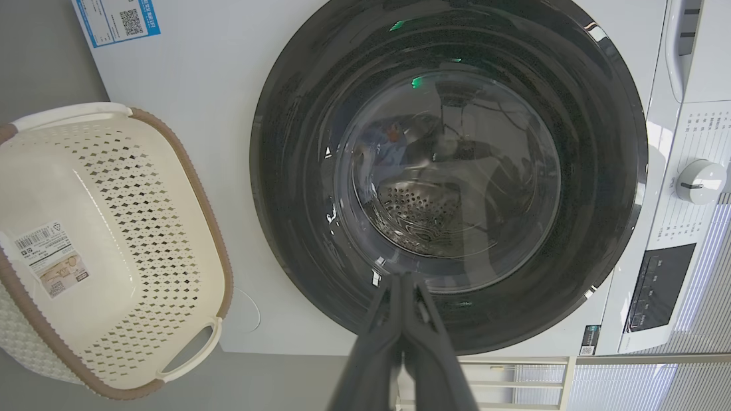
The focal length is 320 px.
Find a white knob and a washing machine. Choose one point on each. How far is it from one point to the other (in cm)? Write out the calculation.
White knob: at (702, 178), depth ≈ 36.0 cm
Washing machine: at (436, 135), depth ≈ 40.4 cm
Gap in the image plane ≈ 31.1 cm
Depth gap = 40.4 − 36.0 = 4.4 cm
Distance = √(gap in the image plane² + depth gap²) = √(31.1² + 4.4²) = 31.4 cm
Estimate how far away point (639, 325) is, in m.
0.45
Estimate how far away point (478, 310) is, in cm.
43.4
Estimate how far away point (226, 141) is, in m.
0.40
